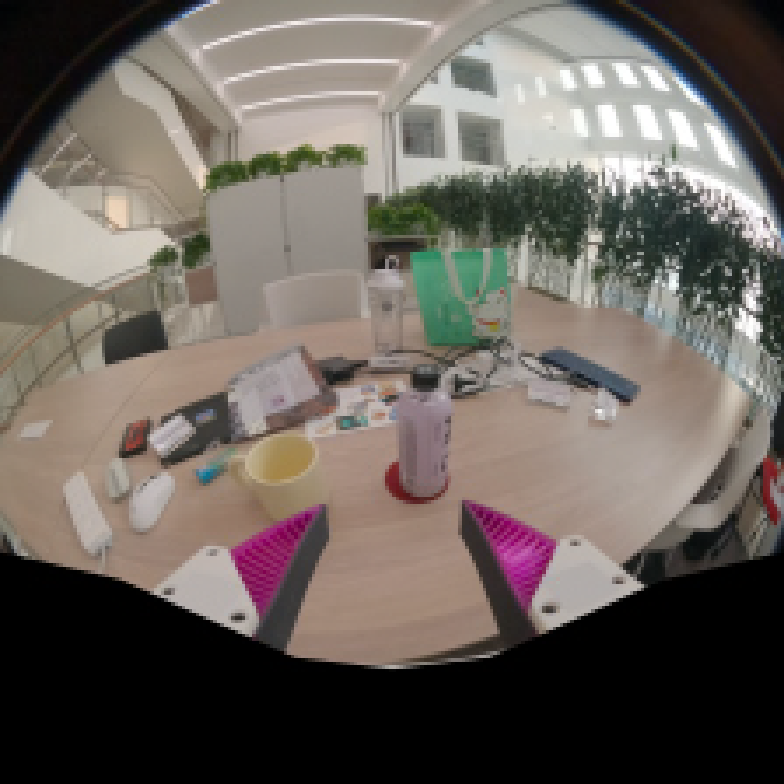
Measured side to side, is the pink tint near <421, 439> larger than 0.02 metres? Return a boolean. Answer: True
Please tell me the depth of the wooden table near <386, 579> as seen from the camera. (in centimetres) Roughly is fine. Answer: 29
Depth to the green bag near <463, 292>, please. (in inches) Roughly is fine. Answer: 30
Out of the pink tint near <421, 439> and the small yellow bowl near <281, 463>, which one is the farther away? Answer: small yellow bowl
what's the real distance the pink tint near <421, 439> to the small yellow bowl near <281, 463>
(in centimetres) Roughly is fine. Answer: 21
